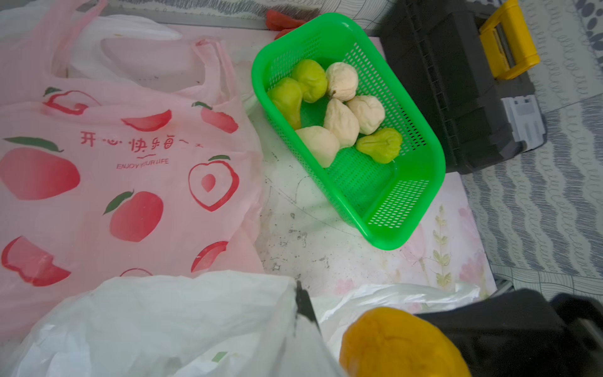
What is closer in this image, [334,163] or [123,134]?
[123,134]

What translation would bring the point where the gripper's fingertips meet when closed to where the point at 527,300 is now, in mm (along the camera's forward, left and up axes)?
(14, -119, -7)

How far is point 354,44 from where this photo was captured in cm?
41.7

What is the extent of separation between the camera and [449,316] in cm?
11.7

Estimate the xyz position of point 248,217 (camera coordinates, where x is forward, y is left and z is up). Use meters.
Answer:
(0.310, 0.071, -0.047)

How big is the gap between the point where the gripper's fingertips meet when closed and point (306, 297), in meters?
0.010

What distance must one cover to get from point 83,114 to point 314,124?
34.7 cm

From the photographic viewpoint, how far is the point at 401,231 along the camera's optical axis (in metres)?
0.363

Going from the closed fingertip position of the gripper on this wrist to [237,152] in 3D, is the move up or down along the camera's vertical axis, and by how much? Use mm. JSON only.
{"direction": "up", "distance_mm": 92}

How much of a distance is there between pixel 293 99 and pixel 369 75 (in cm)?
18.6

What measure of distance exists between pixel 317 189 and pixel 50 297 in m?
0.368

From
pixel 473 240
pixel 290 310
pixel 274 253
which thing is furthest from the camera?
pixel 473 240

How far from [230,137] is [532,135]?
55.9 cm

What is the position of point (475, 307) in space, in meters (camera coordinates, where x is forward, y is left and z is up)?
(0.116, -0.098, -0.063)

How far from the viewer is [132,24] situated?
31.6cm

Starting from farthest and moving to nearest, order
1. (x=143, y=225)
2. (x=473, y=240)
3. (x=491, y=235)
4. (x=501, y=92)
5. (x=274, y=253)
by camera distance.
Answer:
(x=491, y=235) → (x=473, y=240) → (x=501, y=92) → (x=274, y=253) → (x=143, y=225)

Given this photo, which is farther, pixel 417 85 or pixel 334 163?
pixel 417 85

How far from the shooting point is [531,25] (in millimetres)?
473

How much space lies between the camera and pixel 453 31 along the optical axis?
1.355ft

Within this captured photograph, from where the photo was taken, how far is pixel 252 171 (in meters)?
0.310

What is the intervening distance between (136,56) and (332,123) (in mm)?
344

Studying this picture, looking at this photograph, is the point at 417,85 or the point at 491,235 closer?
the point at 417,85

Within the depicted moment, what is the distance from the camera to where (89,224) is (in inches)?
8.78

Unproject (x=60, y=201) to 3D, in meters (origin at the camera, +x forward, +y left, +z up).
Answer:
(0.219, 0.245, -0.018)

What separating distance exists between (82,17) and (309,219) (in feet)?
1.401

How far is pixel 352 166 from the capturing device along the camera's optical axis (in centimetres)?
46.2

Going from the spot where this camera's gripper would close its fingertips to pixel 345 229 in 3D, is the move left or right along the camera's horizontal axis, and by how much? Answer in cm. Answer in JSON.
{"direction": "right", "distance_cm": 9.9}
